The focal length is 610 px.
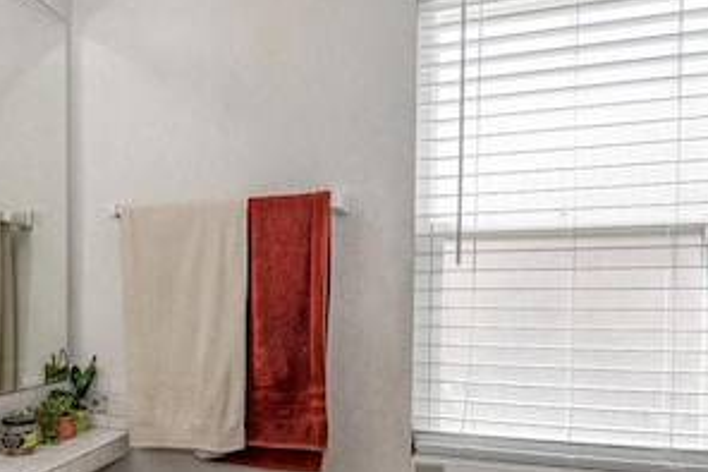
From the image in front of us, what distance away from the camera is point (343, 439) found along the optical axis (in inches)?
64.3

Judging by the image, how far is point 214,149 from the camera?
1.75 meters

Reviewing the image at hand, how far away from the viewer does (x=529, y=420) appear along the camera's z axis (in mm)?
1642

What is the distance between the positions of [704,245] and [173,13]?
4.89 feet

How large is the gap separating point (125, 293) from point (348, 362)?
66 cm

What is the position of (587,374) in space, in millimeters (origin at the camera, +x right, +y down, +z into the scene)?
(528, 349, 1640)

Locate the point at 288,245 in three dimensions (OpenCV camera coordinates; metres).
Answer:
(-0.19, 0.03, 1.63)

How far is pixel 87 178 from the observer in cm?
180

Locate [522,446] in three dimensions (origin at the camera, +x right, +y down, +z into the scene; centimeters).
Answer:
(39, 53, 160)

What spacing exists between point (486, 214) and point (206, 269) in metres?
0.73

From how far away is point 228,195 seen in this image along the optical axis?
173 centimetres

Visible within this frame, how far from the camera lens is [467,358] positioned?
1673mm

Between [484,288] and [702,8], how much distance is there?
0.77m

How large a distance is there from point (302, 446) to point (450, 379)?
0.42 meters

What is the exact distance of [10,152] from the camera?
5.15 feet

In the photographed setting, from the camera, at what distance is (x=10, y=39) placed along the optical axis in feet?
5.22

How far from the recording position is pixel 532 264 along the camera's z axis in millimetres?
1682

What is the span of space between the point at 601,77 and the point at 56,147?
57.7 inches
